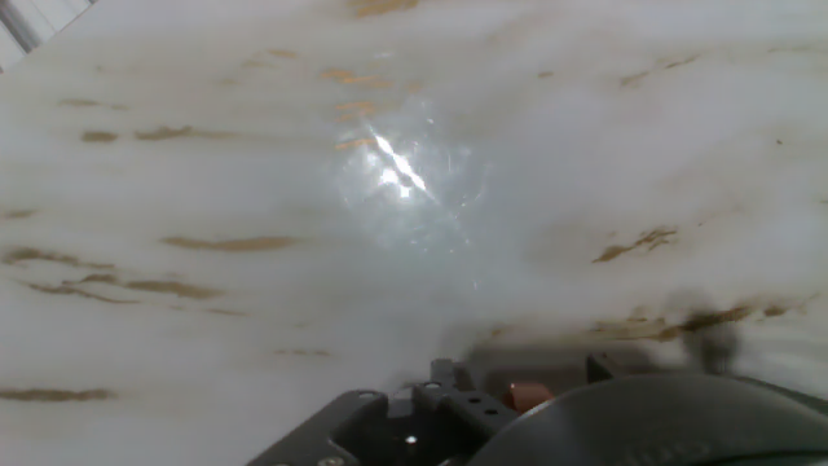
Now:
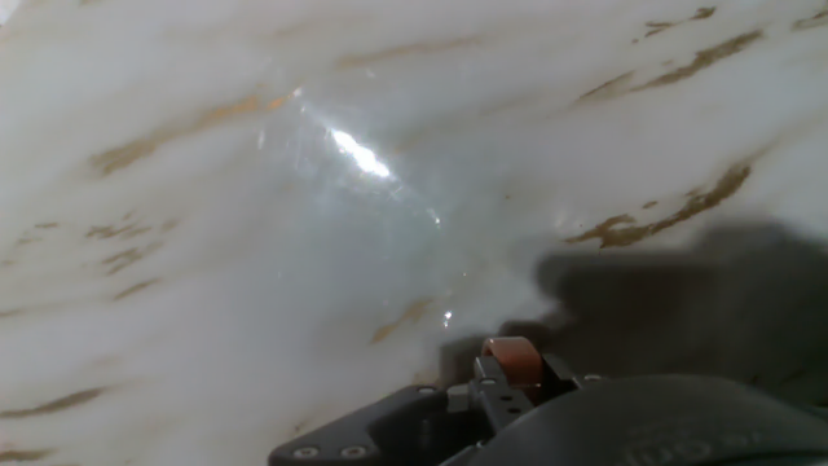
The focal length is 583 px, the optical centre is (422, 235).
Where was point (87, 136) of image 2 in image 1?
out of view
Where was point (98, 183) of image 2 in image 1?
[349, 21]
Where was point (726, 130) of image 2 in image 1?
out of view
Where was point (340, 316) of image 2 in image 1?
[569, 225]
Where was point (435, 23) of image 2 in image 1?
out of view
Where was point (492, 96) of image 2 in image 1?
[787, 33]
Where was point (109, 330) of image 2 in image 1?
[317, 179]
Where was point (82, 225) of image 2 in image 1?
[319, 61]
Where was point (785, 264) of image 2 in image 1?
out of view
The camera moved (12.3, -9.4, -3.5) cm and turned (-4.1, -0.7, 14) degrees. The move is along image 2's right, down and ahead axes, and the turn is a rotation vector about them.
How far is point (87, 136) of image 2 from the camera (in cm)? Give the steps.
In image 1: out of view, so can't triangulate
Depth by eye: about 34.0 cm
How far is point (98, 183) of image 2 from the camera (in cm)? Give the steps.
In image 1: (349, 21)
Lens distortion: small
Without the rotation = (349, 21) rotated by (4.1, 0.7, -14) degrees = (298, -3)
Shift in x = 298 - 98 = 200 px
Pixels from centre = 298 - 422 = -124 px
Depth = (focal length * move right - pixels from centre * move ahead) / shift = (583 * 12.3 - (-124) * (-3.5)) / 200 = (7170.9 - 434) / 200 = 6736.9 / 200 = 33.7 cm
